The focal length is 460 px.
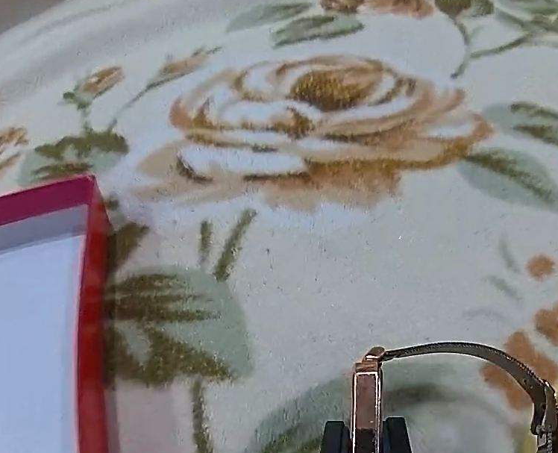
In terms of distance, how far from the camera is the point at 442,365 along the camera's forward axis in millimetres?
135

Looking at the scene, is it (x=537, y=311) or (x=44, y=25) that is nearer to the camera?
(x=537, y=311)

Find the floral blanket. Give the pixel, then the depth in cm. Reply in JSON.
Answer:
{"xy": [327, 119], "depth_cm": 21.1}

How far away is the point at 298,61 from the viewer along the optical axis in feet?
0.805

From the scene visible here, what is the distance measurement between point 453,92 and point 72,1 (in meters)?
0.306

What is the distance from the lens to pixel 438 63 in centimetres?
24.6

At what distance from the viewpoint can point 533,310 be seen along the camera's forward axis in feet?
0.470

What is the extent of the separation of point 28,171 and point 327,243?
0.161 m

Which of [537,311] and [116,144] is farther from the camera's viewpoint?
[116,144]

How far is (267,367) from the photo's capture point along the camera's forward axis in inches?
5.59

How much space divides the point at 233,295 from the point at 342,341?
4.2 centimetres

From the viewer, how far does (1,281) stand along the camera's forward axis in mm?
174

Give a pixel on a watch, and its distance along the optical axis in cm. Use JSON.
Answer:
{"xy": [366, 425], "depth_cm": 10.1}

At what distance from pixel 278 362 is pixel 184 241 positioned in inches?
2.49

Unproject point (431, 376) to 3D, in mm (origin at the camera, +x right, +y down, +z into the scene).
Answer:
(48, 47, 133)

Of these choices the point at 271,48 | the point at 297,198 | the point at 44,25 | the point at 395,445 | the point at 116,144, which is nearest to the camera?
the point at 395,445

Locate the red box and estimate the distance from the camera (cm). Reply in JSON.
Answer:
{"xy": [89, 283], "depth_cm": 14.9}

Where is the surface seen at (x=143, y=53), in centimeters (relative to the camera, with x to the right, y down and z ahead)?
(-8.8, -11.1, 26.8)

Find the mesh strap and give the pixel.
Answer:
(544, 403)

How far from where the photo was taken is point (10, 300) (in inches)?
6.64

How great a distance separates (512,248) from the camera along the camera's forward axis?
16.0 centimetres
